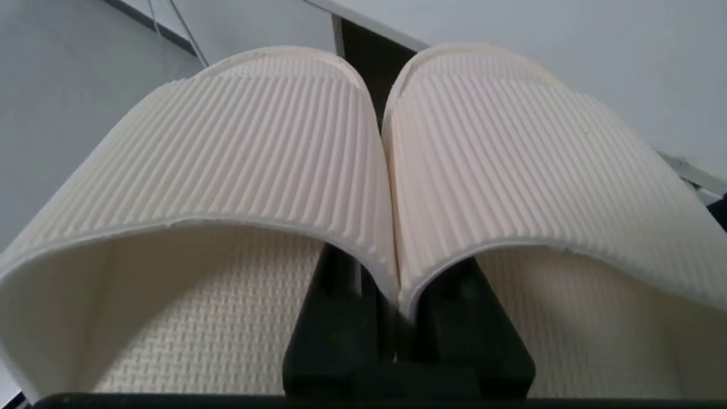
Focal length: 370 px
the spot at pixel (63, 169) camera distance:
123.8 cm
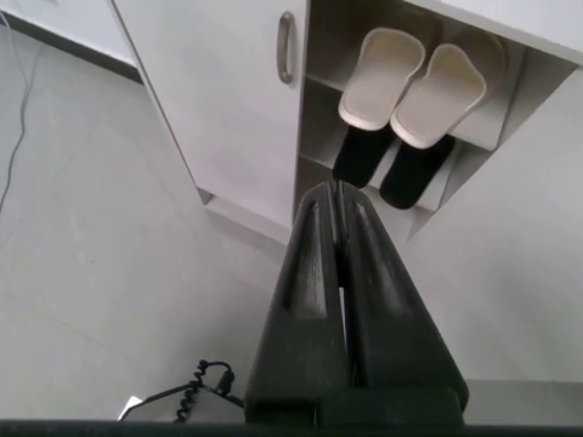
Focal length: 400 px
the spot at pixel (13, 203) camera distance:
116.9 cm
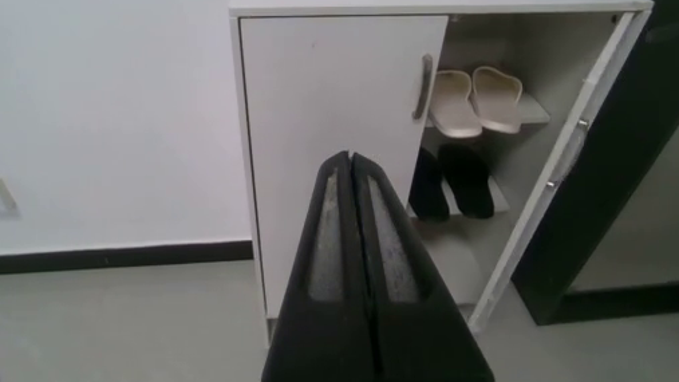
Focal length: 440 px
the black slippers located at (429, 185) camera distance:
89.5 cm
